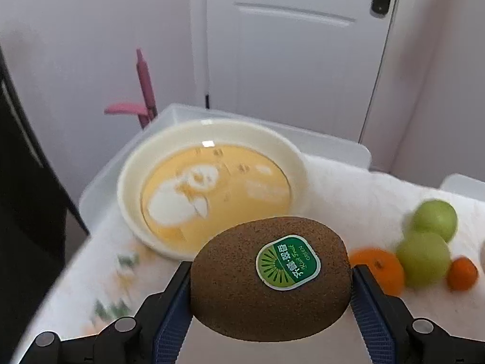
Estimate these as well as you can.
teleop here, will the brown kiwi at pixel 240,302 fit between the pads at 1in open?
Nope.
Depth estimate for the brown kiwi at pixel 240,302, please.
3.2in.
